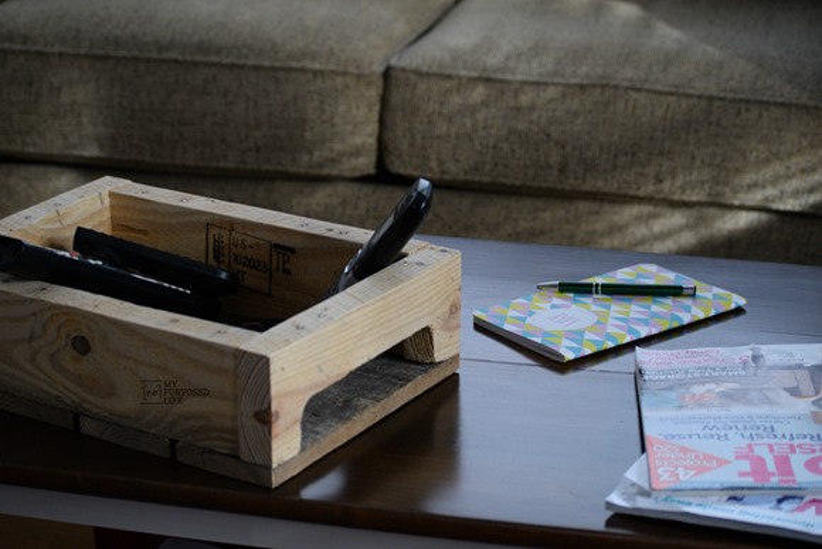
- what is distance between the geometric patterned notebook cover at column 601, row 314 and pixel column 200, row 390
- 42cm.
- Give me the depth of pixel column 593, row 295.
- 178cm.
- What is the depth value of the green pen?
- 178cm.
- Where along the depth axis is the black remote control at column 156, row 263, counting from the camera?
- 165cm.
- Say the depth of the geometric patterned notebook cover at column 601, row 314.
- 174cm.
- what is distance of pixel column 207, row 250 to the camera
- 171cm.
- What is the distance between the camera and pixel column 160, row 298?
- 159cm.
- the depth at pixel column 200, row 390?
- 147cm.
